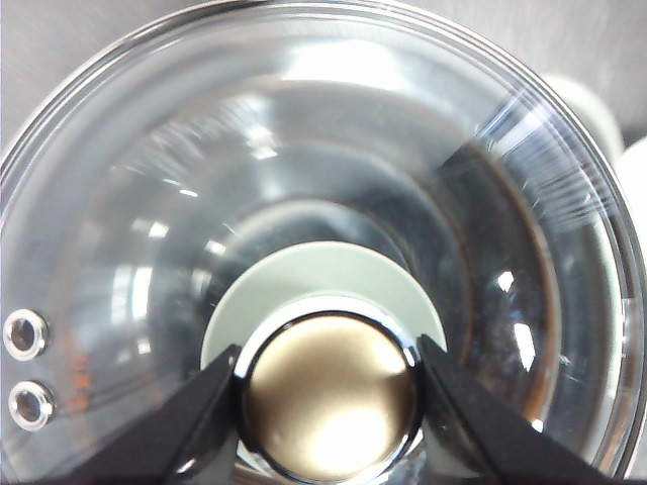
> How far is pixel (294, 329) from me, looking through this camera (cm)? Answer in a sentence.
The camera sees pixel (294, 329) at a depth of 10.6 cm.
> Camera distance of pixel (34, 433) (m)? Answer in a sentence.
The camera sees pixel (34, 433) at a depth of 0.167 m.
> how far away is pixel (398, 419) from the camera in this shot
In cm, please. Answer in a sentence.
From where the picture was taken, pixel (398, 419) is about 10.5 cm away.
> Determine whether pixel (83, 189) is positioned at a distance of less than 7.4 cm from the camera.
no
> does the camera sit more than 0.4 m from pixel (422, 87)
no
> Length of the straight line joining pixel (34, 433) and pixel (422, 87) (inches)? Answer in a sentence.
The real-world distance between pixel (34, 433) and pixel (422, 87) is approximately 7.8 in.
